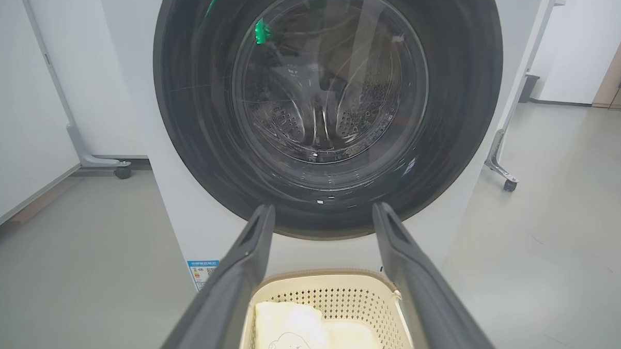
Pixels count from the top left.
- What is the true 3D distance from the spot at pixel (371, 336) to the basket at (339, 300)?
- 9.8 cm
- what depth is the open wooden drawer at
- Not in frame
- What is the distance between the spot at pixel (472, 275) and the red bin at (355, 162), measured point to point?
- Red bin not visible
